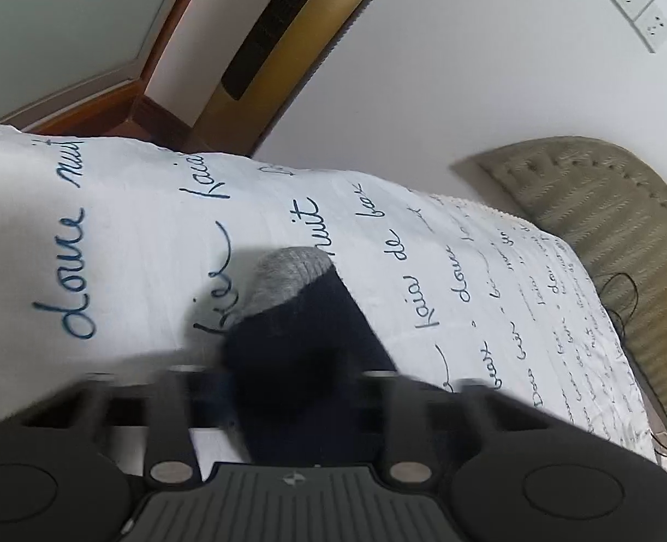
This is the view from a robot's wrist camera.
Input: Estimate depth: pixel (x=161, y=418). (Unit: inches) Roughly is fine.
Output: Pixel (x=161, y=418) sits about 3 in away.
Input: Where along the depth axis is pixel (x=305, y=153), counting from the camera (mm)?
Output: Close to 882 mm.
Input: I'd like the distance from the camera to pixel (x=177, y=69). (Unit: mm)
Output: 804 mm, roughly.
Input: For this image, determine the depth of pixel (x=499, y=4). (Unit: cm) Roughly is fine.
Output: I'd say 59 cm.
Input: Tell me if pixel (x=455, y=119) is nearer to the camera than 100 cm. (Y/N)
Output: Y
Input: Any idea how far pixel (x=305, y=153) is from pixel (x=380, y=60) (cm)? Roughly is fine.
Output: Roughly 27 cm in a straight line.
